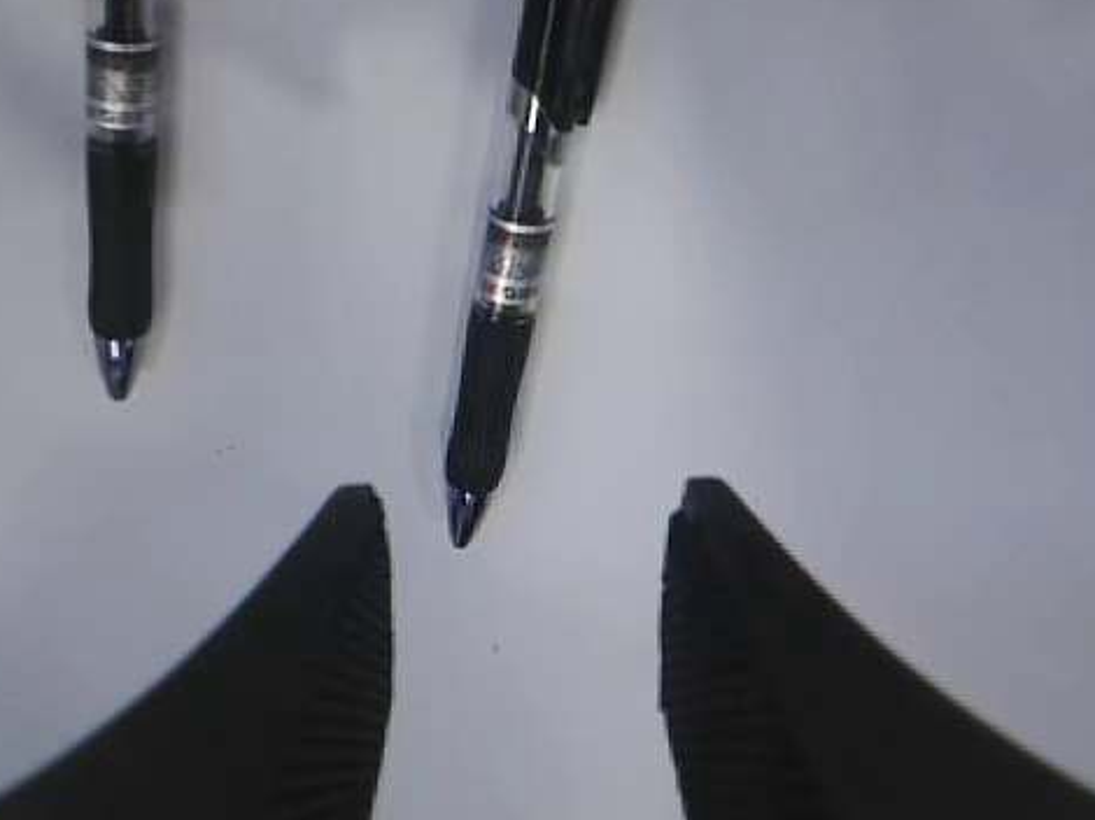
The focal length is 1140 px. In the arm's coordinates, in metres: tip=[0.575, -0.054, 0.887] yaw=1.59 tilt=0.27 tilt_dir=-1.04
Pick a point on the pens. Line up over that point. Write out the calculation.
Pens: at (525, 206)
Going straight down, the gripper lands at: (629, 165)
Gap right in the image ≈ -0.016 m
Gap up in the image ≈ -0.005 m
Image right, in the arm's axes = (cos(yaw), sin(yaw)) = (cos(1.59), sin(1.59)) = (-0.019, 1.000)
Image up, in the arm's axes = (-sin(yaw), cos(yaw)) = (-1.000, -0.019)
Move = gap right · image right + gap up · image up = -0.016 · (-0.019, 1.000) + (-0.005) · (-1.000, -0.019) = (0.005, -0.016) m
Goal = tip + move = (0.575, -0.054) + (0.005, -0.016) = (0.580, -0.070) m
Length of the move = √(0.005² + (-0.016)²) = 0.017 m
Lined up before moving (within 0.02 m)? 0.017 < 0.02, so yes
